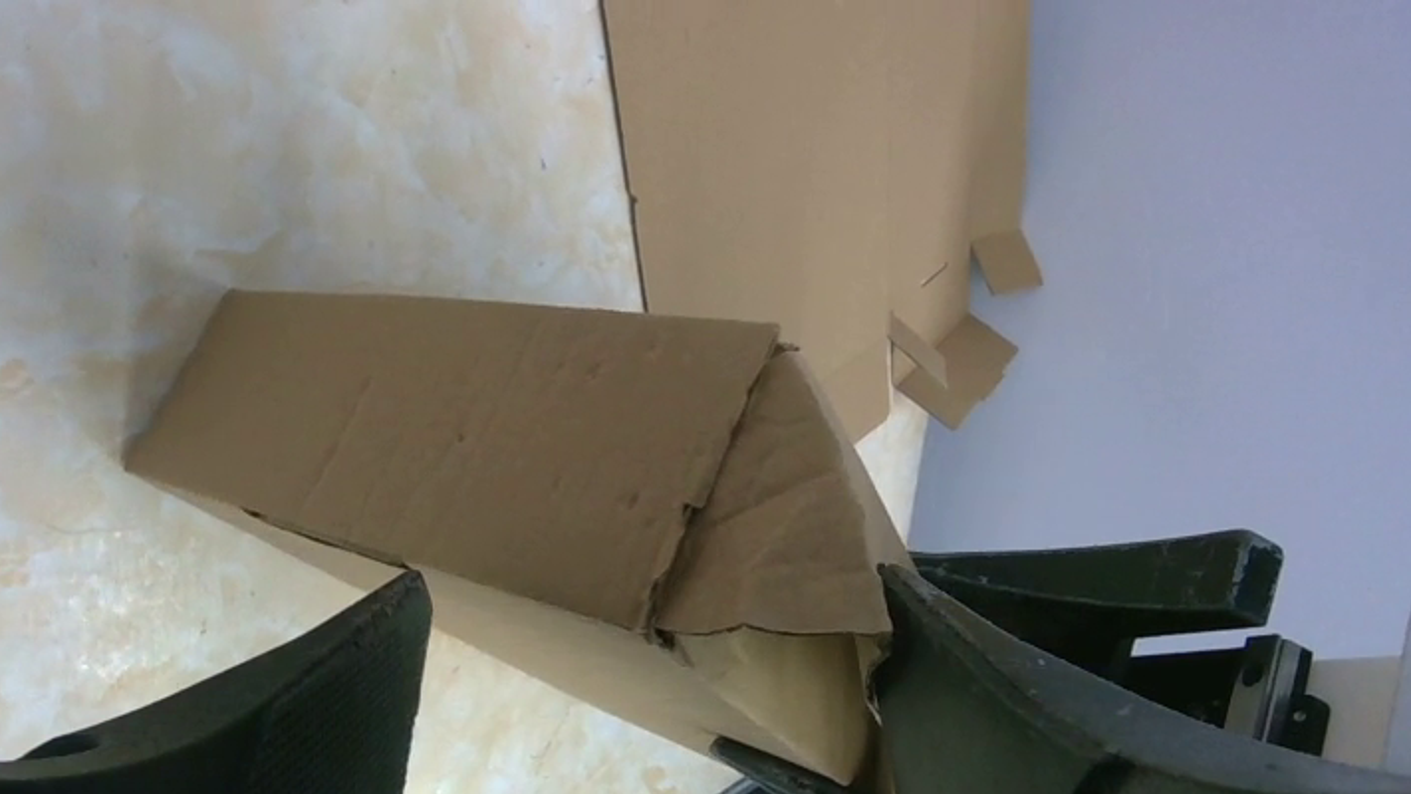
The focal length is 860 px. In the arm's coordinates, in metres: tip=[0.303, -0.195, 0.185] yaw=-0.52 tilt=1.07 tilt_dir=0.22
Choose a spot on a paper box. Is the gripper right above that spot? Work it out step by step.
Paper box: pixel (592, 461)
Going straight down, the gripper lands at: (651, 587)
Error right in the picture ≈ 0.004 m
Error up in the picture ≈ 0.019 m
Picture right, in the arm's axes = (cos(yaw), sin(yaw)) = (cos(-0.52), sin(-0.52)) = (0.868, -0.497)
Picture up, in the arm's axes = (-sin(yaw), cos(yaw)) = (0.497, 0.868)
Move = error right × picture right + error up × picture up = 0.004 × (0.868, -0.497) + 0.019 × (0.497, 0.868) = (0.013, 0.015) m
Target = tip + move = (0.303, -0.195) + (0.013, 0.015) = (0.316, -0.180) m
Distance to move = √(0.013² + 0.015²) = 0.01985 m
Lined up (within 0.02 m)? 0.01985 < 0.02, so yes
